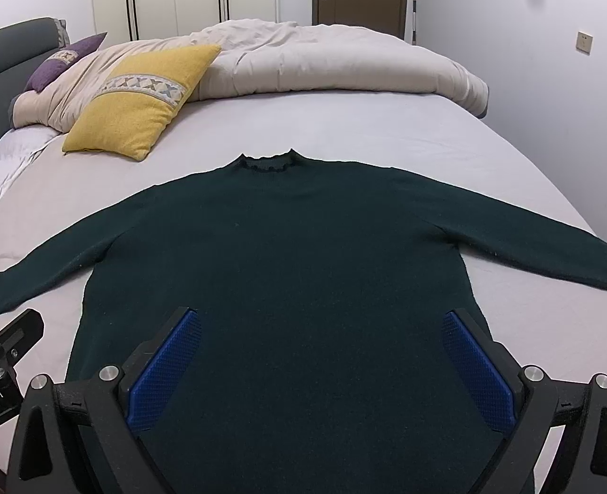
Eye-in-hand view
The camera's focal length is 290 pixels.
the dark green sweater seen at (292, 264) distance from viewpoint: 13.8 inches
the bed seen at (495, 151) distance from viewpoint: 21.0 inches
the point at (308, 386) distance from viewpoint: 9.7 inches
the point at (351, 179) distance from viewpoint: 18.4 inches
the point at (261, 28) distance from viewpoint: 36.5 inches
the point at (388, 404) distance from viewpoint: 9.0 inches
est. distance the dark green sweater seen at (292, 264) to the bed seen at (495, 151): 20.8 inches
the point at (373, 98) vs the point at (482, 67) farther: the point at (482, 67)
